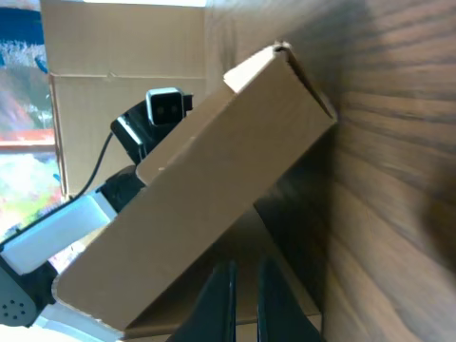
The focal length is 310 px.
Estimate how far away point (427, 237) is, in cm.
8.5
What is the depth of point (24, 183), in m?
1.01
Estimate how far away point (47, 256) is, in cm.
48.6
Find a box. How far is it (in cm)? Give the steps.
Location: (222, 157)
Edges: (72, 307), (304, 75)
Span in pixels = √((304 − 72)² + (307 − 75)²) = 328 px
True span ≈ 13.1 cm
Distance = focal length × true span ÷ span in pixels = 310 × 13.1 ÷ 328 = 12.4 cm
